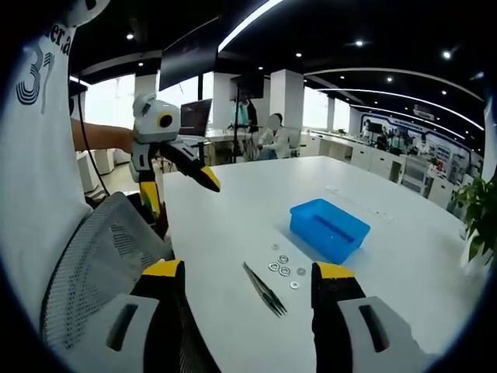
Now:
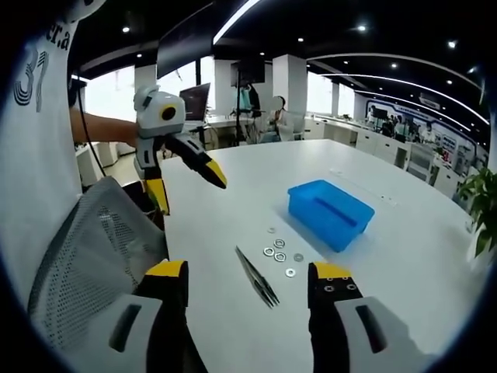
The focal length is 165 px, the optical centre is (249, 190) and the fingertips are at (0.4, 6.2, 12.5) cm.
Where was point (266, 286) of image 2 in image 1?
[274, 298]
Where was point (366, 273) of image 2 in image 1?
[363, 284]
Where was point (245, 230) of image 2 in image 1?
[249, 246]
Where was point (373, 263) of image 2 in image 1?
[370, 274]
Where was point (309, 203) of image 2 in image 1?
[309, 221]
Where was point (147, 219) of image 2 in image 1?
[152, 231]
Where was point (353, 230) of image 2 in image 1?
[351, 245]
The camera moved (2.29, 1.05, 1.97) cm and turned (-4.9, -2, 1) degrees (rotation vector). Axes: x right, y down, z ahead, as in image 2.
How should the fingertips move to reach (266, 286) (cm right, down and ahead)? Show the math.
Same point in image 1: (274, 298)
Lens distortion: too large to triangulate
Depth ≈ 20.3 cm
Right of the camera ≈ 2.3 cm
Down from the camera ≈ 13.6 cm
Offset = (right, down, depth) - fingertips = (2.3, 13.6, 20.3) - (0.4, 6.2, 12.5) = (1.9, 7.4, 7.8) cm
Between the fingers? no
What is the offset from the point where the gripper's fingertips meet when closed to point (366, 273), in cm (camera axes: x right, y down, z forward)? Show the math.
Same point in image 1: (363, 284)
Lens distortion: too large to triangulate
Depth ≈ 19.8 cm
Right of the camera ≈ 19.6 cm
Down from the camera ≈ 14.1 cm
Offset = (right, down, depth) - fingertips = (19.6, 14.1, 19.8) - (0.4, 6.2, 12.5) = (19.2, 7.9, 7.3) cm
Between the fingers? no
